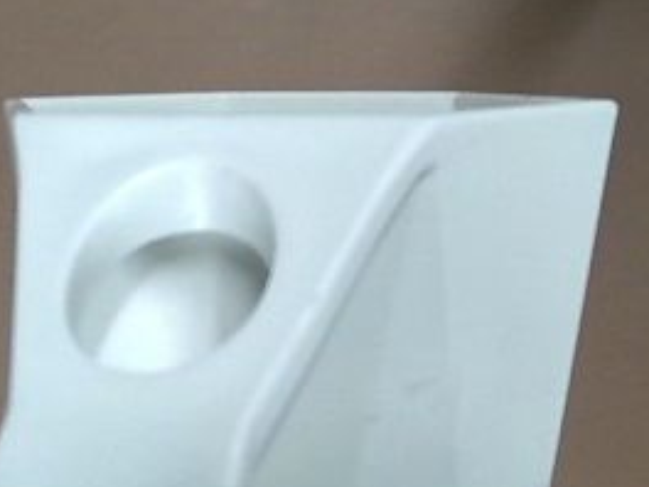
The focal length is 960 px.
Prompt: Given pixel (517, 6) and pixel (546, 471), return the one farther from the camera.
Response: pixel (517, 6)

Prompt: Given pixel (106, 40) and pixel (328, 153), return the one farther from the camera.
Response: pixel (106, 40)

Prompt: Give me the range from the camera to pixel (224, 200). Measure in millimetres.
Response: about 105 millimetres

